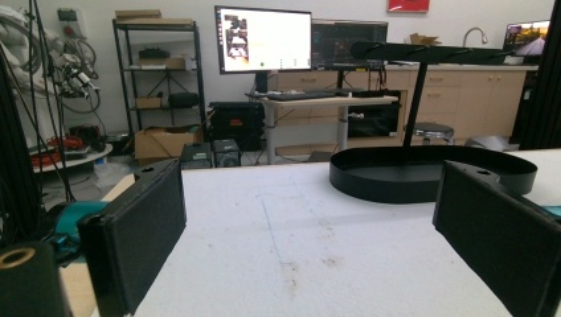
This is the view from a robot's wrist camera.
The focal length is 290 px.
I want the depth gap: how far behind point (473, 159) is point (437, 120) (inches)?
94
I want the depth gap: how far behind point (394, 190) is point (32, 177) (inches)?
24
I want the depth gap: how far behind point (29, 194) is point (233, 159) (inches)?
31
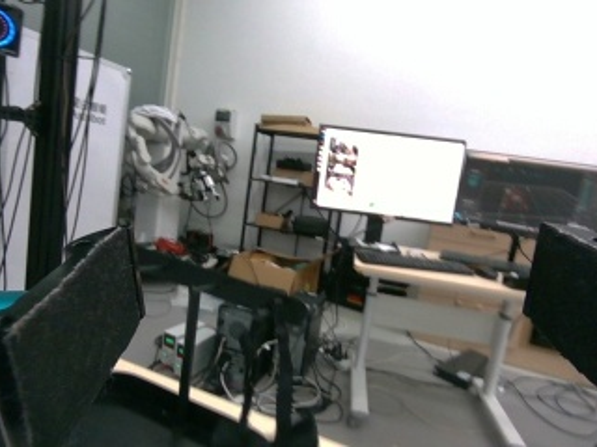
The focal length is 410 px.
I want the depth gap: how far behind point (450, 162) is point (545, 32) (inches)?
38
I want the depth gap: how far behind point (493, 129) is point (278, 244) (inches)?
25
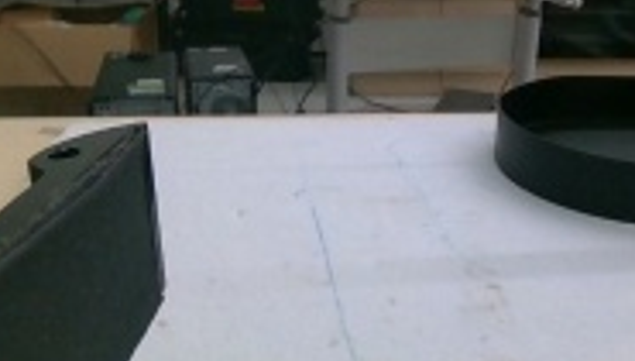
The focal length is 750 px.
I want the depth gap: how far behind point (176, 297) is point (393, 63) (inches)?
69
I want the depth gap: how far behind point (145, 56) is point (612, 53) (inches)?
41
